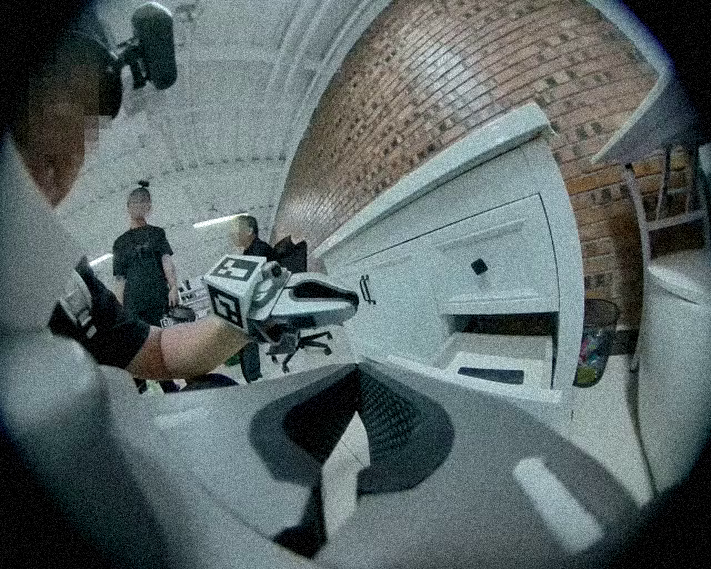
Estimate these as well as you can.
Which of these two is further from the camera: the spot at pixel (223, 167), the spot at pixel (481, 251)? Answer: spot at pixel (223, 167)
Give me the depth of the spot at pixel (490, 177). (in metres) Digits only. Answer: 0.244
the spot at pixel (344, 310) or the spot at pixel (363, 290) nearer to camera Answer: spot at pixel (344, 310)
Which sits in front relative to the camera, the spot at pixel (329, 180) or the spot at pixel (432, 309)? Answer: spot at pixel (432, 309)
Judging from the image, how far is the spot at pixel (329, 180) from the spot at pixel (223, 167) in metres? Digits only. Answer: 2.416
